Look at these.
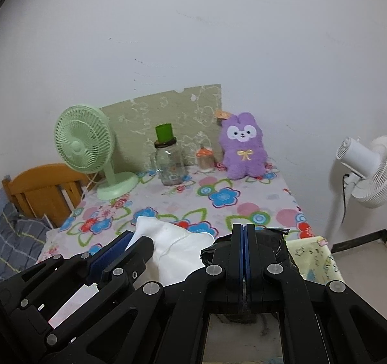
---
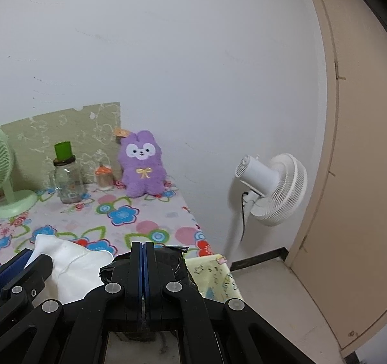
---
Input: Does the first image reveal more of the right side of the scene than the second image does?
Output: No.
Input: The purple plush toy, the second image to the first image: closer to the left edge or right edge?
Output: Right edge.
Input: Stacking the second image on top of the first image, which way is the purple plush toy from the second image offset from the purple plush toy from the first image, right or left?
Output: Left.
